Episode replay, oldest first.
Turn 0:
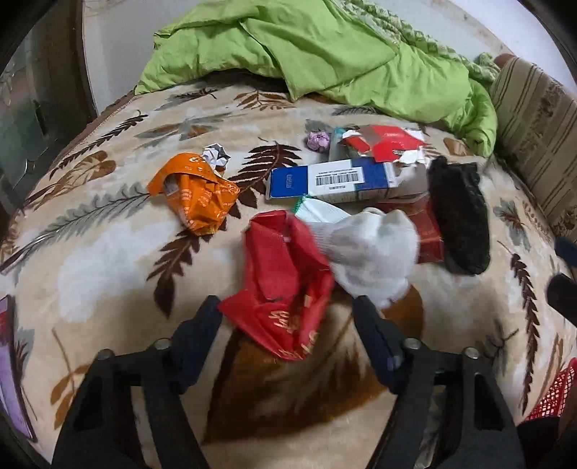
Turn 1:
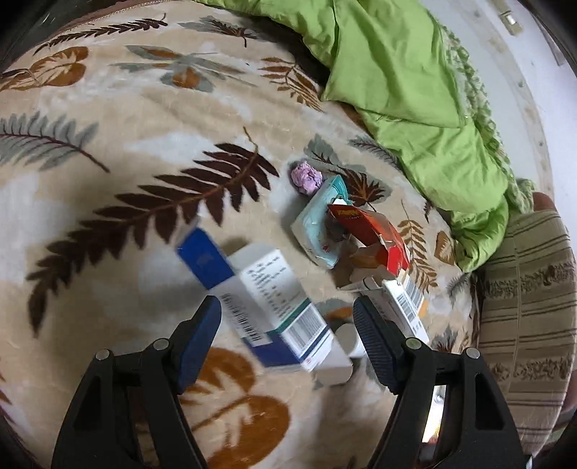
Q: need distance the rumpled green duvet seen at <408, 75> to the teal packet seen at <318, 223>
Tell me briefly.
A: Close to 355 mm.
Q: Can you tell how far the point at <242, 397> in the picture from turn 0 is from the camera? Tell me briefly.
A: 99 mm or so.
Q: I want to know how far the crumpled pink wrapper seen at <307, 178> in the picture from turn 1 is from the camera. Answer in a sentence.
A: The crumpled pink wrapper seen at <307, 178> in the picture from turn 1 sits about 201 mm away.
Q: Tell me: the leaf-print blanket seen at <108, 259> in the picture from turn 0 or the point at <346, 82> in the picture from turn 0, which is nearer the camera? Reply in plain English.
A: Looks like the leaf-print blanket seen at <108, 259> in the picture from turn 0.
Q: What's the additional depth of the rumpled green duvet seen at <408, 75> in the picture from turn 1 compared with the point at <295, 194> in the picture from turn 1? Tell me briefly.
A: Just about 65 mm.
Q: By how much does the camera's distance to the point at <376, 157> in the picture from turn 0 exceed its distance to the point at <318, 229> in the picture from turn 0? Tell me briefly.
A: Something like 25 mm.
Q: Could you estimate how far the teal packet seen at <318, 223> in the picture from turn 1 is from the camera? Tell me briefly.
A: That's 176 mm.
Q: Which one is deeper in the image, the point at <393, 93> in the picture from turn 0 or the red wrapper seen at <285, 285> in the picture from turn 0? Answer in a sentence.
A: The point at <393, 93> in the picture from turn 0 is further.
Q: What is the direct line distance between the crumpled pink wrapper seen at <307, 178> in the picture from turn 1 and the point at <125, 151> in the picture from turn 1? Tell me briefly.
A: I'd say 160 mm.
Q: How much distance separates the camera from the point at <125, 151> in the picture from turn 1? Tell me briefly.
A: It's 124 mm away.
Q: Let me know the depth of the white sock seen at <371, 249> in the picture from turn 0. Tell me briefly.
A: Around 117 mm.
